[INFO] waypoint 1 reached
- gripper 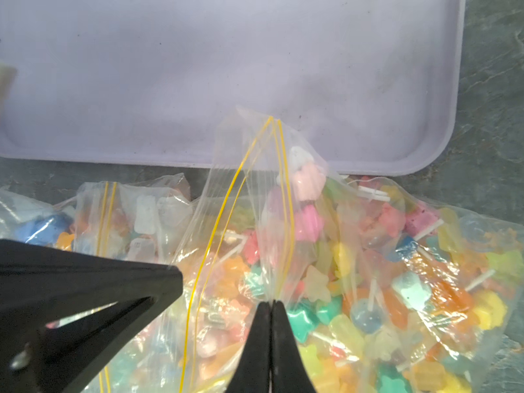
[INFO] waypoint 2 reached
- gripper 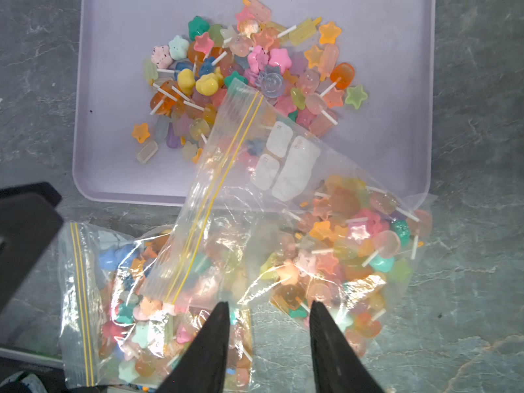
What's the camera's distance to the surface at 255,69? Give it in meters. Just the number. 0.219
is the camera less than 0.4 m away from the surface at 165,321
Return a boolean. true
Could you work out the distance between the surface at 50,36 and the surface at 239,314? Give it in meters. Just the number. 0.407
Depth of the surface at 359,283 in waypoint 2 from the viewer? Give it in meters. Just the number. 0.196
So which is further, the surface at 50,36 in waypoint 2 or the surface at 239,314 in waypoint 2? surface at 50,36 in waypoint 2
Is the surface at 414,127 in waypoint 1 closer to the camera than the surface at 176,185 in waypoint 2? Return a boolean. true
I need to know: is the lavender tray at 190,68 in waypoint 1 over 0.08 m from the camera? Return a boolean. true
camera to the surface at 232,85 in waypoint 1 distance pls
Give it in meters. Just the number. 0.171
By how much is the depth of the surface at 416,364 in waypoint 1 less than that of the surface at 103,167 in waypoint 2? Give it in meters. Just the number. 0.131
